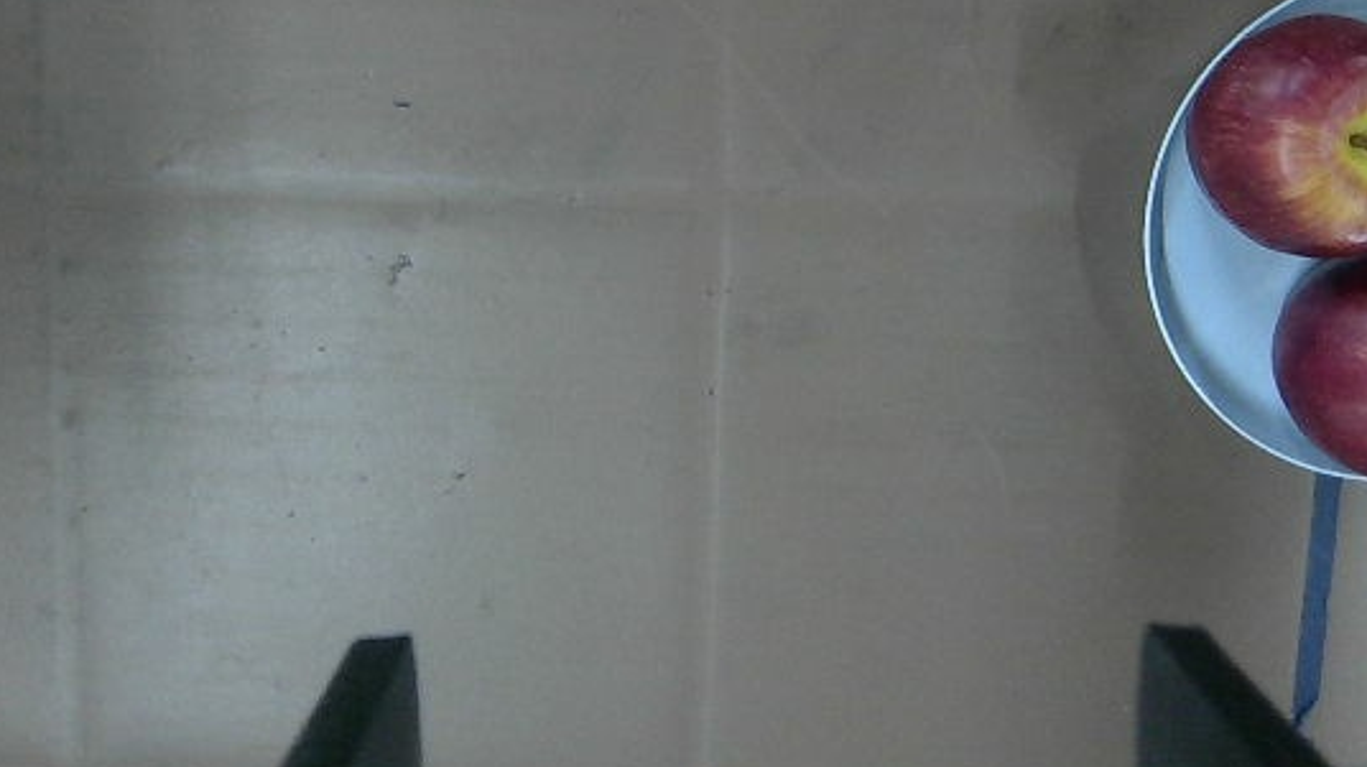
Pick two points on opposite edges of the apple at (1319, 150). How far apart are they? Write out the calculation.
Actual size ≈ 7.4 cm
Edges: (1286, 249), (1362, 22)
Size in the image = √((1362 − 1286)² + (249 − 22)²) = 239 px
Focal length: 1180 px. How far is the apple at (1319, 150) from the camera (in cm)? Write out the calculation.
Depth = focal length × actual size ÷ size in the image = 1180 × 7.4 ÷ 239 = 36.5 cm
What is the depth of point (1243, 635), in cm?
44.9
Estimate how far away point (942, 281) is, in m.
0.43
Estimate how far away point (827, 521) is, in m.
0.45
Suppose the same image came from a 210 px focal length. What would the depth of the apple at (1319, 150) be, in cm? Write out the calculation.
Depth = focal length × actual size ÷ size in the image = 210 × 7.4 ÷ 239 = 6.5 cm
